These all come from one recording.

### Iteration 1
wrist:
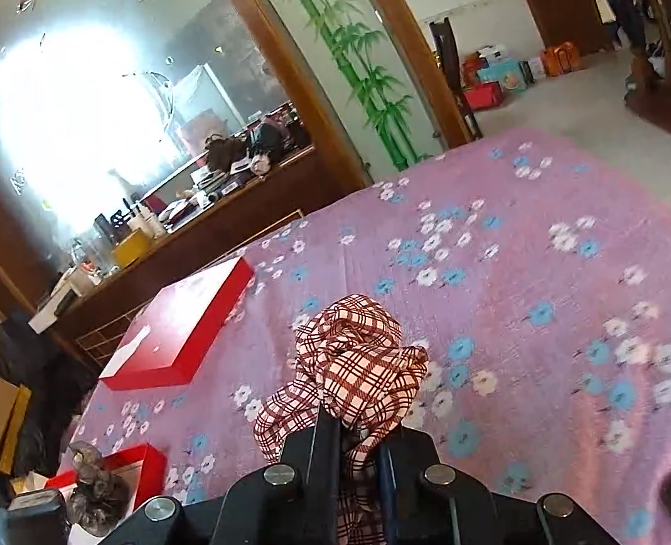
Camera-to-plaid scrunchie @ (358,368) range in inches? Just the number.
4.1
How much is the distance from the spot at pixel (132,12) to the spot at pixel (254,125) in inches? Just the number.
19.5
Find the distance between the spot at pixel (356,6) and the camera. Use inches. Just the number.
28.7

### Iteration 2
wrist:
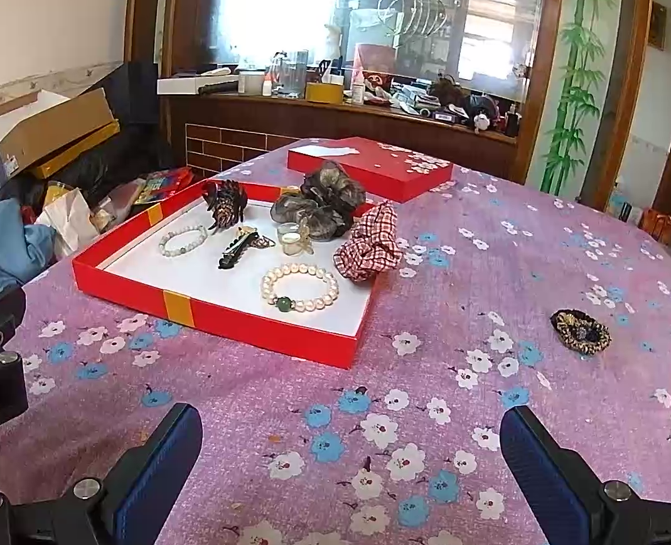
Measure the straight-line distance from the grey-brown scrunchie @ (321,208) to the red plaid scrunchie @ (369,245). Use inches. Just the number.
4.2
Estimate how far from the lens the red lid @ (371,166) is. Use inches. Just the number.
24.7
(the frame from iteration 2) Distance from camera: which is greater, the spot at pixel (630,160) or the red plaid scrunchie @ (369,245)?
spot at pixel (630,160)
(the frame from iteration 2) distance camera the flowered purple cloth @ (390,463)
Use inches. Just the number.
8.0
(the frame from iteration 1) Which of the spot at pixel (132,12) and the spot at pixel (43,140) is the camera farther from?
spot at pixel (43,140)
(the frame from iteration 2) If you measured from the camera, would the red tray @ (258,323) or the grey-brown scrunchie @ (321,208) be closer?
red tray
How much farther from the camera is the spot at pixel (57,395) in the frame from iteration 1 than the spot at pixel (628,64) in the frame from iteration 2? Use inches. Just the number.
13.9
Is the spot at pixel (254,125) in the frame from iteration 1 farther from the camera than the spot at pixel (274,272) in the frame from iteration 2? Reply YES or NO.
YES.
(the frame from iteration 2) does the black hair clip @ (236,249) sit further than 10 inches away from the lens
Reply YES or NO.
YES.
